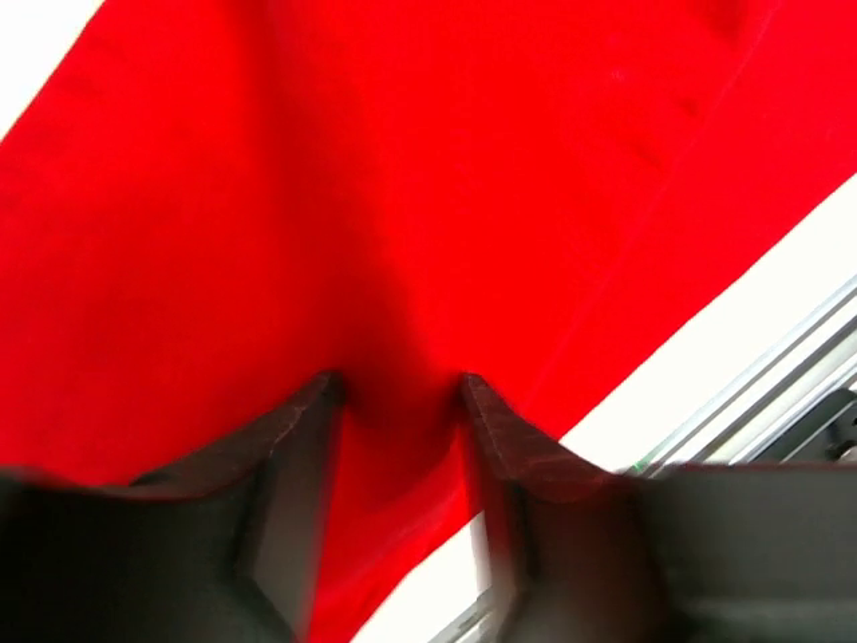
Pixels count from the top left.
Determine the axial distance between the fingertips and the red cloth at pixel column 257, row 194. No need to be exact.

0.03m

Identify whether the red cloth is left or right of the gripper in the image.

left

